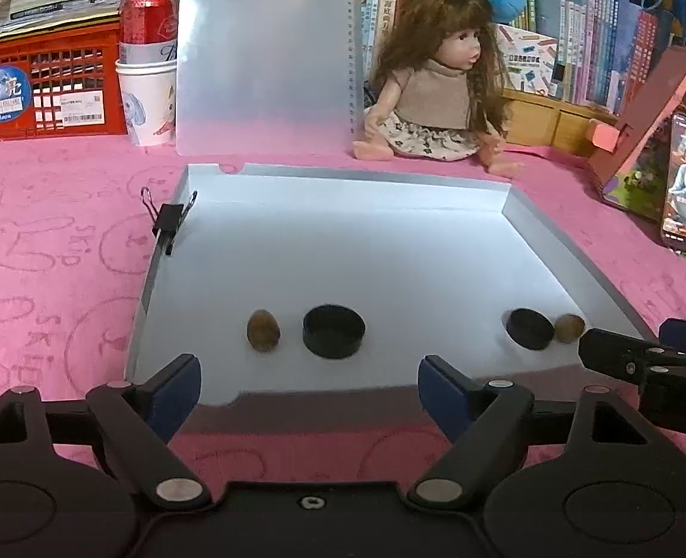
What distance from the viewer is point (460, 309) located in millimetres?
285

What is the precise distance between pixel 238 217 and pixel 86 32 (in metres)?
0.319

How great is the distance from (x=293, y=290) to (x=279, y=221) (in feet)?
0.268

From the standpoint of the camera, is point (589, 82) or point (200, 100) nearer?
point (200, 100)

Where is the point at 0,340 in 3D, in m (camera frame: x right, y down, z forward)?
(-0.195, 0.039, 0.197)

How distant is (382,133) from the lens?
0.512 meters

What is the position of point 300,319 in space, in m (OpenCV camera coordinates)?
(-0.025, 0.023, 0.255)

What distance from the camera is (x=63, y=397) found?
0.181 m

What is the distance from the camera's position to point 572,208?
484 mm

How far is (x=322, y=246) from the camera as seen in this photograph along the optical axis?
1.047 ft

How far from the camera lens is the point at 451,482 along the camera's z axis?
64 millimetres

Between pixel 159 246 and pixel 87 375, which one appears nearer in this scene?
pixel 87 375

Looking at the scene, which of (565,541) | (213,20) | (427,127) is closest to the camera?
(565,541)

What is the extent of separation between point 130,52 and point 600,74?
29.08 inches

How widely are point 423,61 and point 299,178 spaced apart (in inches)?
9.80

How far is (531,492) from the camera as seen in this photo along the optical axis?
0.058 metres

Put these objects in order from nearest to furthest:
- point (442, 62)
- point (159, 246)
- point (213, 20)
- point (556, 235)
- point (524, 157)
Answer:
point (159, 246)
point (556, 235)
point (213, 20)
point (442, 62)
point (524, 157)

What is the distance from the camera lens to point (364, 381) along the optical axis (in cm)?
22.6

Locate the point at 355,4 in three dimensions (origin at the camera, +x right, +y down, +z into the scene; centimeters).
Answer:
(2.1, -33.8, 47.5)

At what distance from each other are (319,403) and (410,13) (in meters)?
0.450

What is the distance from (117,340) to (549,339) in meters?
0.260

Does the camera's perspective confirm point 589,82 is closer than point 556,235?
No

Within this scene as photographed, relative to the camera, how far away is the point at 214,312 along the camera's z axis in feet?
0.811
